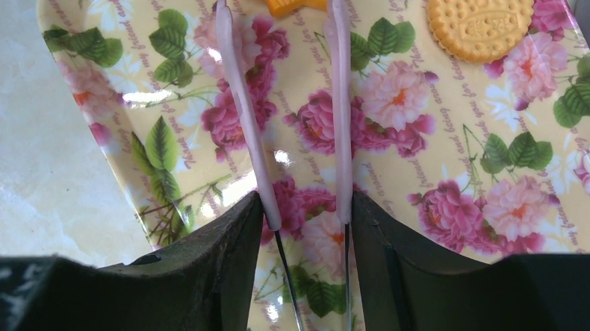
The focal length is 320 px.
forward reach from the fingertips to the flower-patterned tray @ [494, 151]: 2 centimetres
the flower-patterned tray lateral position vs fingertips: Right: 9 centimetres
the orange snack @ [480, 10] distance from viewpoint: 14 centimetres
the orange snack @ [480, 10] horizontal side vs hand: Right
